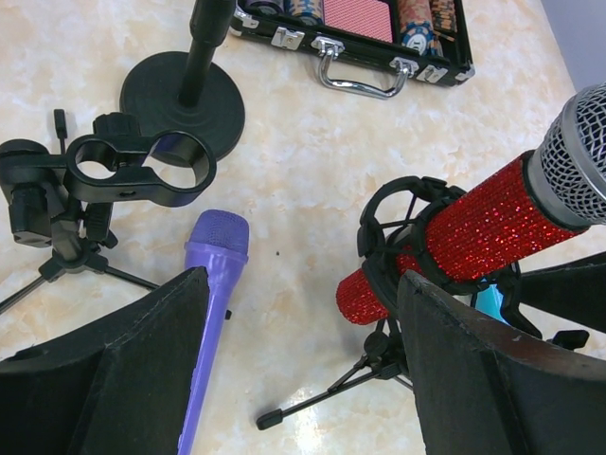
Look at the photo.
> the glittery red microphone @ (569, 187) or the stand @ (179, 94) closer to fingers
The glittery red microphone.
